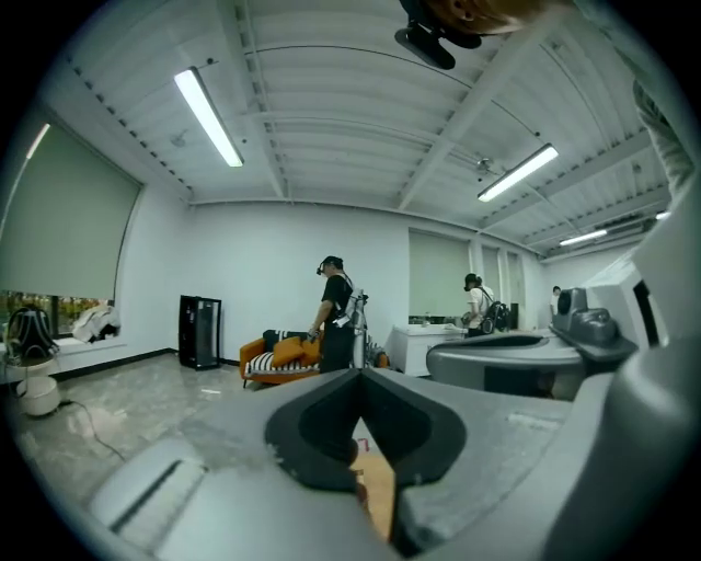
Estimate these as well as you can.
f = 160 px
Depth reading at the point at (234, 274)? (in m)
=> about 2.18 m
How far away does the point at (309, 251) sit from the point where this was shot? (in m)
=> about 2.41 m
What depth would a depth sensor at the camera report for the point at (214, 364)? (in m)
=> about 1.86 m
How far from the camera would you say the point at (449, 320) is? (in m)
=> about 2.80 m
